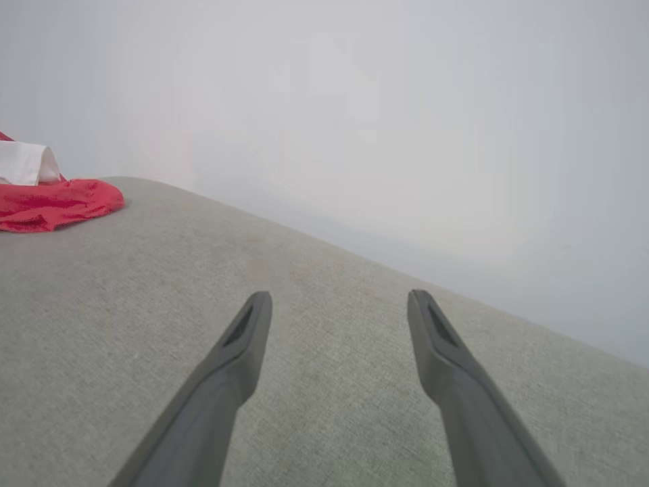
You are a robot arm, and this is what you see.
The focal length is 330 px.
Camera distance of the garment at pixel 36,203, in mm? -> 353 millimeters.
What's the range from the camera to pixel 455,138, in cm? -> 33.8 centimeters.
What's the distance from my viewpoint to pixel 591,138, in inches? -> 10.8 inches.
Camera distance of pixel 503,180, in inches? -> 13.0 inches.
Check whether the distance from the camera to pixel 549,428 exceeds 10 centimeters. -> Yes.
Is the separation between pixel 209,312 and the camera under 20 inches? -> Yes.
